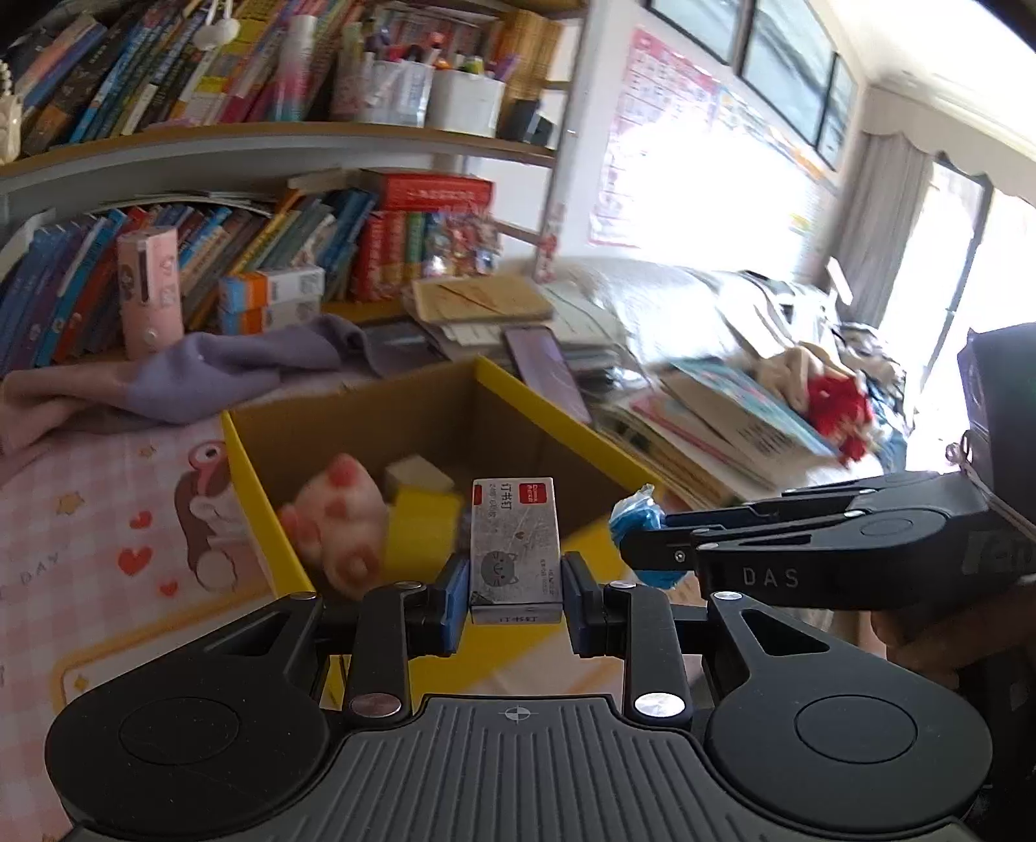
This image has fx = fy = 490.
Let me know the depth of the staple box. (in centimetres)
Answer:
15.4 cm
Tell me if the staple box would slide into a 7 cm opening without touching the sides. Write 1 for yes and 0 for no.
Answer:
1
